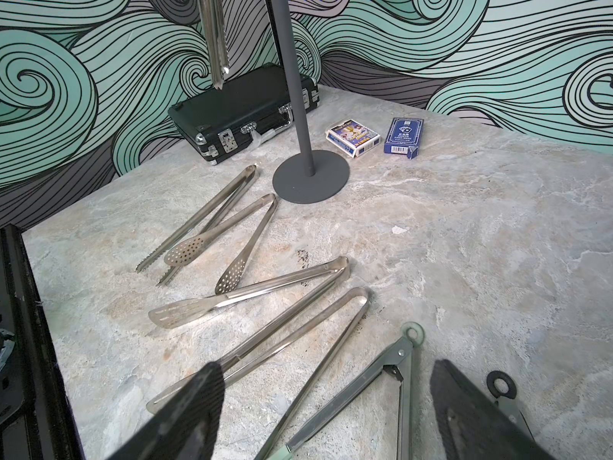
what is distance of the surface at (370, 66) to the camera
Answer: 62.0 centimetres or so.
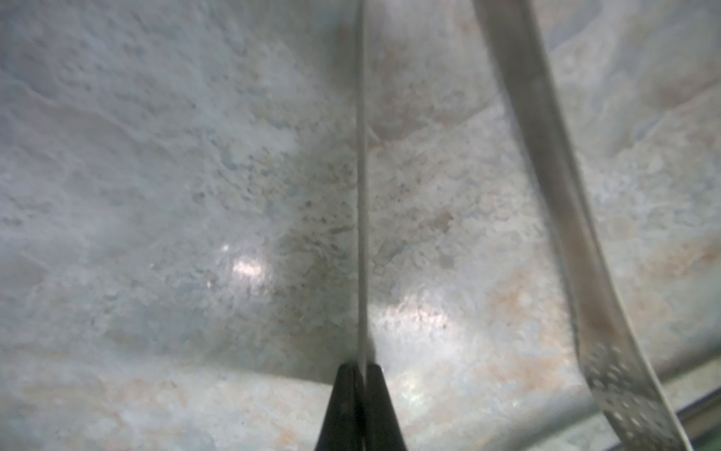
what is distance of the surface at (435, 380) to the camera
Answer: 10.2 centimetres or so.
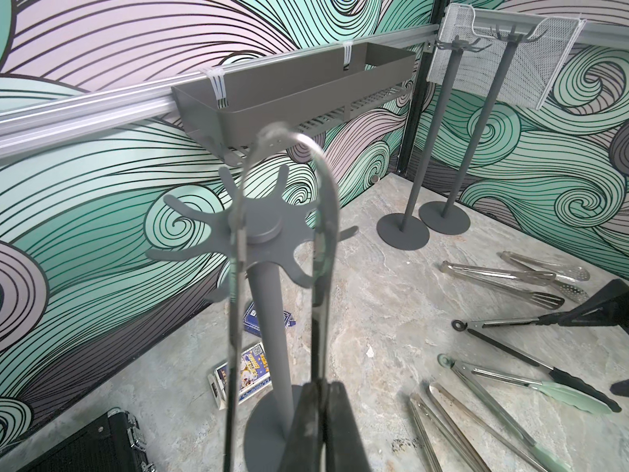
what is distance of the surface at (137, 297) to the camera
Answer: 48.4 centimetres or so.
